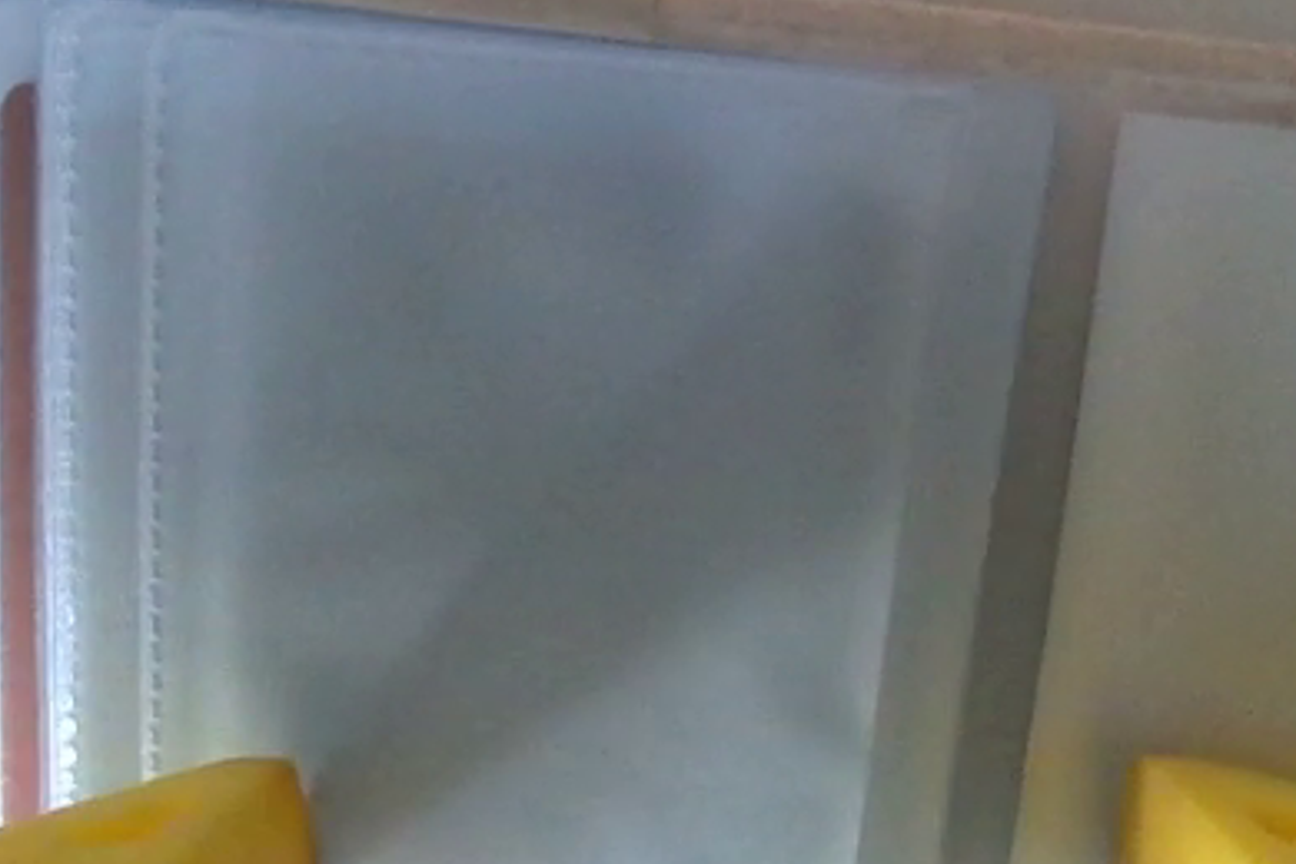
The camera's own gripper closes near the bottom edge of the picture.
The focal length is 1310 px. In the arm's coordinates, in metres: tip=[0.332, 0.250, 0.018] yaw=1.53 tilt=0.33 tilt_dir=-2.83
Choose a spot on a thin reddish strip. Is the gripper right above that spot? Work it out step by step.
Thin reddish strip: pixel (18, 483)
Where the gripper would land: (717, 823)
Error right in the picture ≈ -0.052 m
Error up in the picture ≈ 0.024 m
Picture right, in the arm's axes = (cos(yaw), sin(yaw)) = (cos(1.53), sin(1.53)) = (0.041, 0.999)
Picture up, in the arm's axes = (-sin(yaw), cos(yaw)) = (-0.999, 0.041)
Move = error right × picture right + error up × picture up = -0.052 × (0.041, 0.999) + 0.024 × (-0.999, 0.041) = (-0.026, -0.051) m
Target = tip + move = (0.332, 0.250) + (-0.026, -0.051) = (0.306, 0.199) m
Distance to move = √((-0.026)² + (-0.051)²) = 0.057 m
Lined up (within 0.02 m)? 0.057 ≥ 0.02, so no
